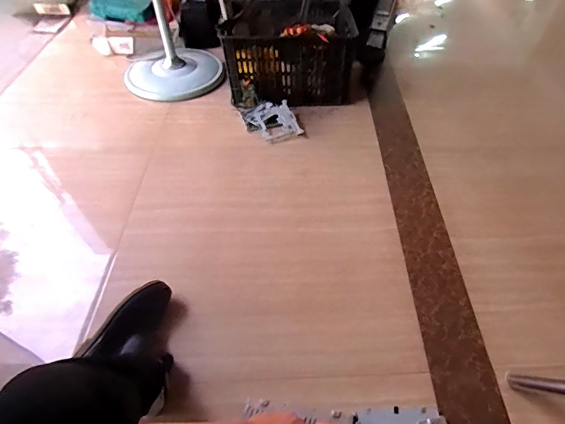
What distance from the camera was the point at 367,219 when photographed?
45.09 inches

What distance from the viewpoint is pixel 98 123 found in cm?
156.6

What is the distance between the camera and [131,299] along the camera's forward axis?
0.93 meters

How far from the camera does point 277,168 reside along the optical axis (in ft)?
4.40

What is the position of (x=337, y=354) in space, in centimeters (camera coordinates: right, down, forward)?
(13.3, 33.9, 87.8)

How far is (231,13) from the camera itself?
1368 millimetres

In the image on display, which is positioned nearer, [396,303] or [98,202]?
[396,303]

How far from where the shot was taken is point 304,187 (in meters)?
1.26

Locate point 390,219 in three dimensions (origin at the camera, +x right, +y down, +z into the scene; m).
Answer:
(0.340, 0.023, 1.134)

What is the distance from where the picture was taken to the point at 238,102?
1537mm

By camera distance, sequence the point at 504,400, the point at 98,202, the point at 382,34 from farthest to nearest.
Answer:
the point at 382,34
the point at 98,202
the point at 504,400

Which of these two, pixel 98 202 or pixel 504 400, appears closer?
pixel 504 400

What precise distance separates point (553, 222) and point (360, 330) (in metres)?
0.73

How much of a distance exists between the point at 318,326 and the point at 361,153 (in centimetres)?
68.0

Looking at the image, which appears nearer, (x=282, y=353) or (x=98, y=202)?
(x=282, y=353)

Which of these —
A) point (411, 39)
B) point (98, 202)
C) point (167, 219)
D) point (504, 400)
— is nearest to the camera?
point (504, 400)

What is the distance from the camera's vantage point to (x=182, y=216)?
1.20m

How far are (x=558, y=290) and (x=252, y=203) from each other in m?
0.92

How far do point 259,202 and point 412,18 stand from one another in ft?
5.82

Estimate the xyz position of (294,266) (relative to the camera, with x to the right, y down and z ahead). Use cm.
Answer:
(3.8, 15.4, 106.2)

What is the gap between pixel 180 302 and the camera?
0.98m

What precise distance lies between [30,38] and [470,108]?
2.21 metres

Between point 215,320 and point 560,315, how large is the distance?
0.89 m
